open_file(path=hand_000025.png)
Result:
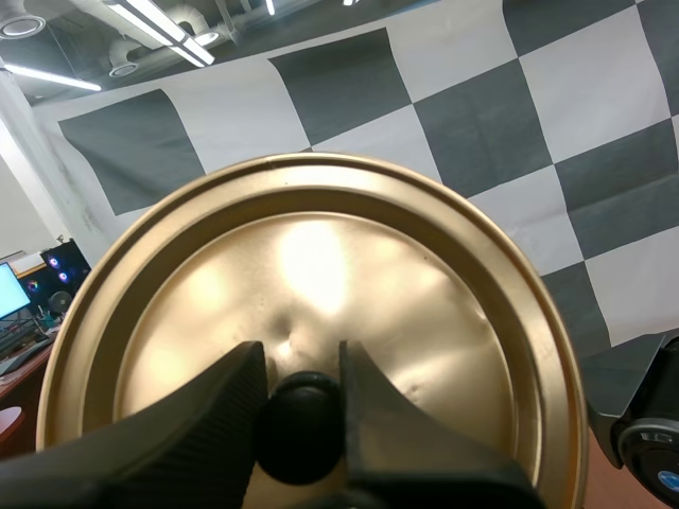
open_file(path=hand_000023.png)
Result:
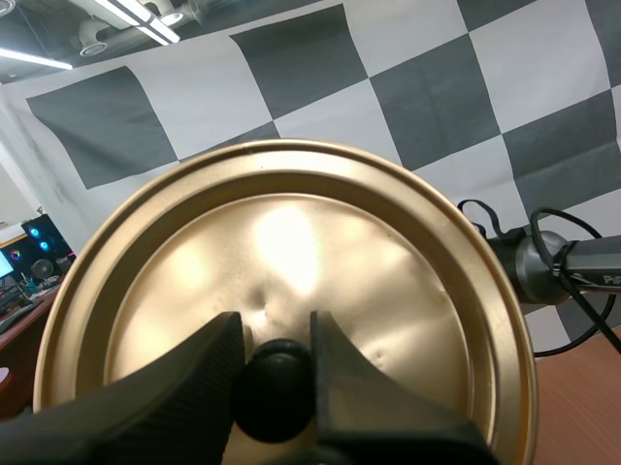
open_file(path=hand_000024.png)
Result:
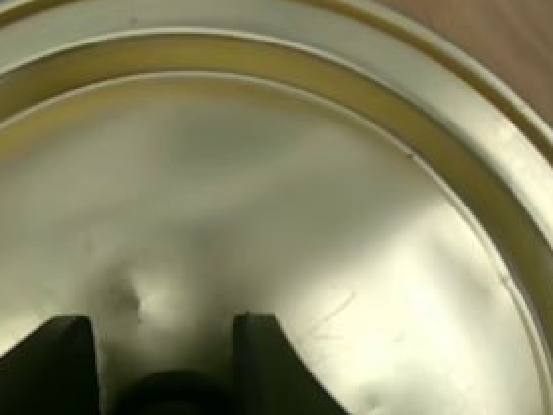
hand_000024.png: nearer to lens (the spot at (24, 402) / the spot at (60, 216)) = spot at (24, 402)
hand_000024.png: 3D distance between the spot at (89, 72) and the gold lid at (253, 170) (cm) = 3.9
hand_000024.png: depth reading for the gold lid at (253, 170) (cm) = 15.7
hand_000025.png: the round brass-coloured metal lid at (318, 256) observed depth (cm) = 15.5
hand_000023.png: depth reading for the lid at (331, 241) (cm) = 15.4
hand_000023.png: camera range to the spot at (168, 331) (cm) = 15.0
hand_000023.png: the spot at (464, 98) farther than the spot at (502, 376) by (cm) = 43.6
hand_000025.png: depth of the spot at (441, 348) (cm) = 14.9
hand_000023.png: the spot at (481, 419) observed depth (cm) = 13.6
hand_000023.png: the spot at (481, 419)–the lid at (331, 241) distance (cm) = 8.6
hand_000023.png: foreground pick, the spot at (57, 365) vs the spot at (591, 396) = spot at (57, 365)
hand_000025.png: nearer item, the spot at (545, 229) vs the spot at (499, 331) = spot at (499, 331)
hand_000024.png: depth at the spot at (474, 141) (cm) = 14.8
